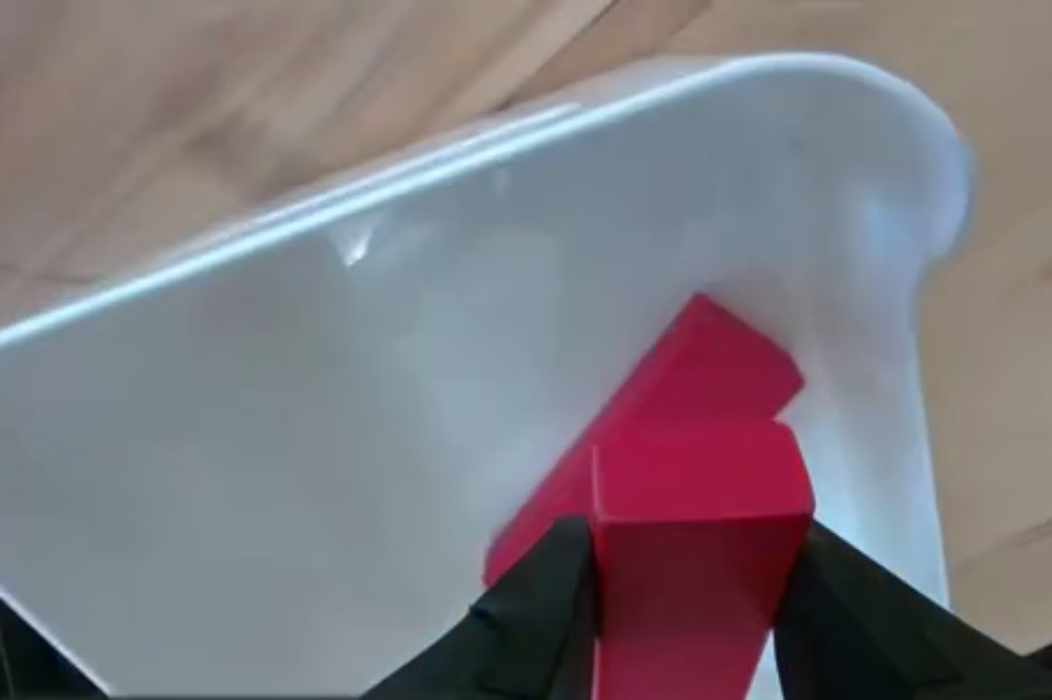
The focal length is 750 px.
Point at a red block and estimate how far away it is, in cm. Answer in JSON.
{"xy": [705, 501], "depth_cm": 8.7}
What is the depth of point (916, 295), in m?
0.180
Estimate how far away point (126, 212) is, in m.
0.163
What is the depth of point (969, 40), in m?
0.151
